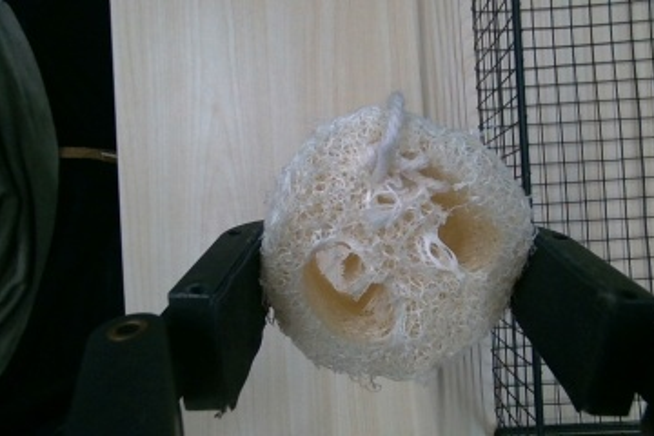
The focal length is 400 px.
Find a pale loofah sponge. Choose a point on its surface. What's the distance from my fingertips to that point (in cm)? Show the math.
Where the fingertips would meet: at (382, 248), depth ≈ 11.2 cm
Pale loofah sponge: at (398, 231), depth ≈ 7.3 cm
Ahead = object depth − fingertip depth = 7.3 − 11.2 = -3.9 cm
Right of the fingertips ≈ 0.0 cm
Down from the fingertips ≈ -0.6 cm
Distance = √(ahead² + right² + down²) = √((-3.9)² + 0.0² + (-0.6)²) = 3.9 cm
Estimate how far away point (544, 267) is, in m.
0.081
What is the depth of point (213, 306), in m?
0.066
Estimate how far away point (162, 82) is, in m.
0.265
